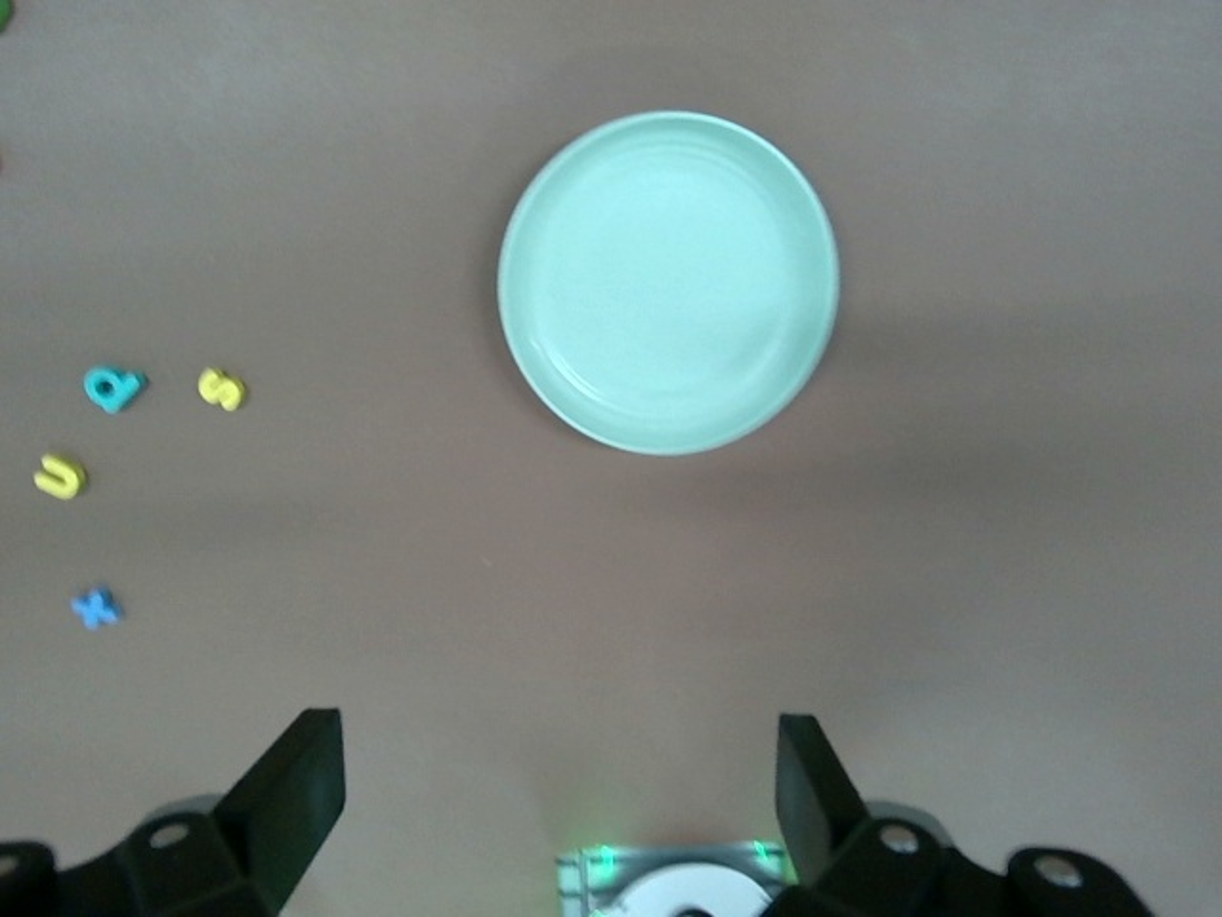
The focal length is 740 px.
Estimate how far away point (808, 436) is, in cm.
49.6
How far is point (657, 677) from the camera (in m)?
0.56
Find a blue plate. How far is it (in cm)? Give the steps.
Location: (669, 285)
Opposite edges: (668, 113), (668, 453)
Apparent span = 453 − 113 = 340 px
Actual span ≈ 19.8 cm
Distance = focal length × actual span ÷ apparent span = 740 × 19.8 ÷ 340 = 43.1 cm
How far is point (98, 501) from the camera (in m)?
0.49
